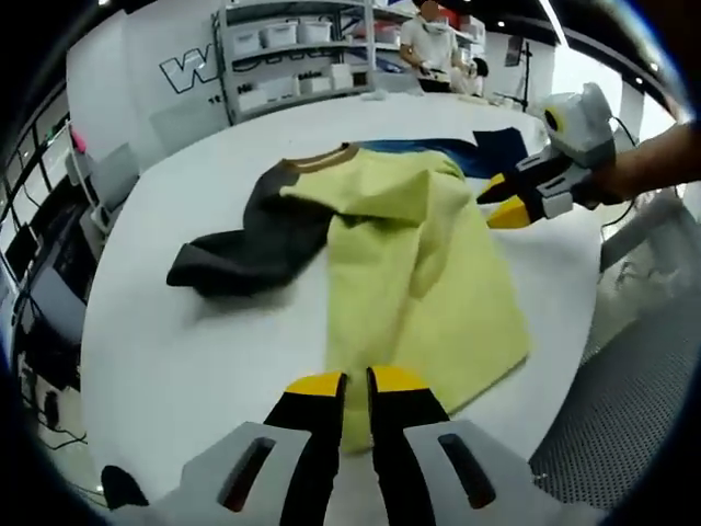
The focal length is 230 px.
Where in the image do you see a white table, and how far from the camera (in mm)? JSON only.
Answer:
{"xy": [186, 351], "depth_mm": 144}

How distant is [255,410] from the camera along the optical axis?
4.64 inches

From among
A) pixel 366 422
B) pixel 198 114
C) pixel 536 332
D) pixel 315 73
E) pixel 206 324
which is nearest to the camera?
pixel 366 422

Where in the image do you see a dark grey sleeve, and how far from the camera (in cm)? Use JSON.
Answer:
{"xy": [259, 246], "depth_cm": 19.8}

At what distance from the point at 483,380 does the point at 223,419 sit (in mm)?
172

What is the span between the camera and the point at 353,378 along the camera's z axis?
0.116m

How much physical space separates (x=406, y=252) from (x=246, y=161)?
0.402m

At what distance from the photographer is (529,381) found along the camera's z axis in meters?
0.113

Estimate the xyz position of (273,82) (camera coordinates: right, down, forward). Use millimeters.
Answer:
(-799, -1763, 1668)

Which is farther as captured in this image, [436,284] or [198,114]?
[198,114]

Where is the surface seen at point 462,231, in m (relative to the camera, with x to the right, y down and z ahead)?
(0.100, -0.029, 0.199)

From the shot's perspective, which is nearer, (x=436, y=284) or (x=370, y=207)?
(x=436, y=284)

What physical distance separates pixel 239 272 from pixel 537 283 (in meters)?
0.260

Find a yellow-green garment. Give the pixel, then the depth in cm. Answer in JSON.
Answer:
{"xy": [421, 263], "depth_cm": 17.3}

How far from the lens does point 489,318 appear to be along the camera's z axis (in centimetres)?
14.8

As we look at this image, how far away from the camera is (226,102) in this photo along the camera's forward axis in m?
1.764

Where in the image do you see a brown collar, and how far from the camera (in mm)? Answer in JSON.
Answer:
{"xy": [322, 159], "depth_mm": 345}

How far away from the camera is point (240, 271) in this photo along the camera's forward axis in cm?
16.2

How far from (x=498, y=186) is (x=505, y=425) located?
0.237 meters

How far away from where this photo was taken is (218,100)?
1.692m

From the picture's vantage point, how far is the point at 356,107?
731 millimetres
